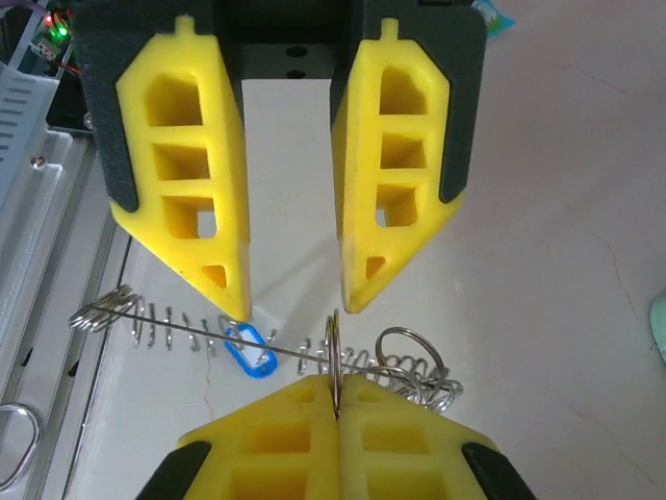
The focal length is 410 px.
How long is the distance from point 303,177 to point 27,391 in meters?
0.241

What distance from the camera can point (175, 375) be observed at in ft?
0.887

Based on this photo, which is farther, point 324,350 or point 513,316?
point 513,316

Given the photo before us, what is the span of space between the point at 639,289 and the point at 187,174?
1.340ft

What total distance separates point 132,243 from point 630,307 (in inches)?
16.21

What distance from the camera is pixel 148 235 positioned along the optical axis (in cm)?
8.7

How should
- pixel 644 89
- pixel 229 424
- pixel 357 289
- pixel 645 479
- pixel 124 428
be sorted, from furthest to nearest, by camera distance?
pixel 644 89, pixel 645 479, pixel 124 428, pixel 357 289, pixel 229 424

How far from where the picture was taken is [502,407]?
0.299 meters

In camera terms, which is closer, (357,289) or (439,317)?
(357,289)

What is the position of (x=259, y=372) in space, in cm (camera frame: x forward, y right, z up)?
(27.7, -4.8, -8.3)

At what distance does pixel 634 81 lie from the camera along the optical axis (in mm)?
468

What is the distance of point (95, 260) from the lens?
0.290 metres

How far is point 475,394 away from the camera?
0.982 feet

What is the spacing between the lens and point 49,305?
0.273m

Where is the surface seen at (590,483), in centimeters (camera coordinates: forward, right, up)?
(28.9, 18.5, -16.7)

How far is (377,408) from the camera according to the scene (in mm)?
75

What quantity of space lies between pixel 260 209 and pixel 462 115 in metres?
0.253
